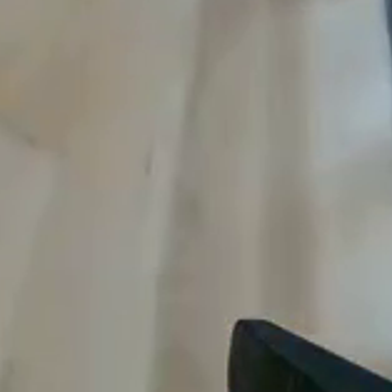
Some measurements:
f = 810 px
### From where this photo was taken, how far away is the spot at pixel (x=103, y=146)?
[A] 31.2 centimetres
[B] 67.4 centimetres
[A]

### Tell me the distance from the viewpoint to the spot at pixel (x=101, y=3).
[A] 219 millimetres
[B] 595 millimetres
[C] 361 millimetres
[C]

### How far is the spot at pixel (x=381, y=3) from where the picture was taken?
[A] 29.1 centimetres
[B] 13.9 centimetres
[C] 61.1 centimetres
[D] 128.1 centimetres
[C]

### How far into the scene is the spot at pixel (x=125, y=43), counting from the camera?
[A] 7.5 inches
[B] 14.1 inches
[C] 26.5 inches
[B]

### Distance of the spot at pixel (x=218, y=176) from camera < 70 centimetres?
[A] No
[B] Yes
[B]

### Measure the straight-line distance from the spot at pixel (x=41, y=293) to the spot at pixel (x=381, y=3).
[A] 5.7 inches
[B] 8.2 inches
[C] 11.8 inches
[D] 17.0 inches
[D]

